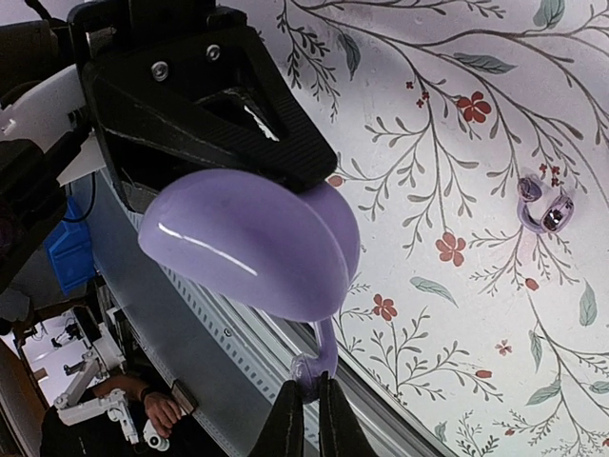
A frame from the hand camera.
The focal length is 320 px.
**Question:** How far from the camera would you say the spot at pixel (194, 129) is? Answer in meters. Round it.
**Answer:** 0.08 m.

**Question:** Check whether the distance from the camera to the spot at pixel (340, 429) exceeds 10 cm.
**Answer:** No.

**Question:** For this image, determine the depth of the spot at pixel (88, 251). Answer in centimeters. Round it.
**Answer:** 70 cm.

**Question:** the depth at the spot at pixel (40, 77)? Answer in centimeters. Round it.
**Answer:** 12 cm.

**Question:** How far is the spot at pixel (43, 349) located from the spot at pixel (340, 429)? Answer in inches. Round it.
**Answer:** 164 in.

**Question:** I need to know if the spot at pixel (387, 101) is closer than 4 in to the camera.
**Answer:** No.

